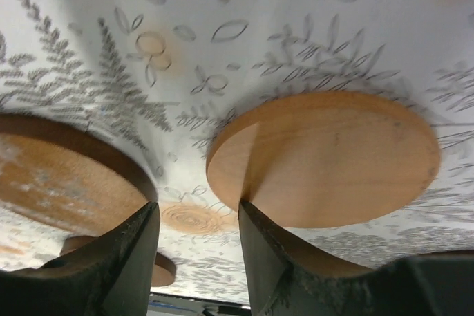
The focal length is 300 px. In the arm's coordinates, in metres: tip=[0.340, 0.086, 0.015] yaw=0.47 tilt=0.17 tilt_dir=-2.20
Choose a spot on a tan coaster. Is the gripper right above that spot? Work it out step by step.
Tan coaster: at (333, 159)
Spot straight below the gripper: (202, 186)
Error right in the image ≈ 0.052 m
Error up in the image ≈ 0.042 m
Image right, in the arm's axes = (cos(yaw), sin(yaw)) = (cos(0.47), sin(0.47)) = (0.892, 0.453)
Image up, in the arm's axes = (-sin(yaw), cos(yaw)) = (-0.453, 0.892)
Move = error right * image right + error up * image up = 0.052 * (0.892, 0.453) + 0.042 * (-0.453, 0.892) = (0.027, 0.061) m
Goal = tip + move = (0.340, 0.086) + (0.027, 0.061) = (0.367, 0.147) m
Distance to move = sqrt(0.027^2 + 0.061^2) = 0.067 m
Lined up (within 0.02 m)? 0.067 >= 0.02, so no
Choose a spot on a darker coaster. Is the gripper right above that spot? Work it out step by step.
Darker coaster: at (42, 173)
Spot straight below the gripper: (202, 186)
Error right in the image ≈ -0.077 m
Error up in the image ≈ 0.013 m
Image right, in the arm's axes = (cos(yaw), sin(yaw)) = (cos(0.47), sin(0.47)) = (0.892, 0.453)
Image up, in the arm's axes = (-sin(yaw), cos(yaw)) = (-0.453, 0.892)
Move = error right * image right + error up * image up = -0.077 * (0.892, 0.453) + 0.013 * (-0.453, 0.892) = (-0.075, -0.023) m
Goal = tip + move = (0.340, 0.086) + (-0.075, -0.023) = (0.265, 0.063) m
Distance to move = sqrt((-0.075)^2 + (-0.023)^2) = 0.078 m
Lined up (within 0.02 m)? 0.078 >= 0.02, so no
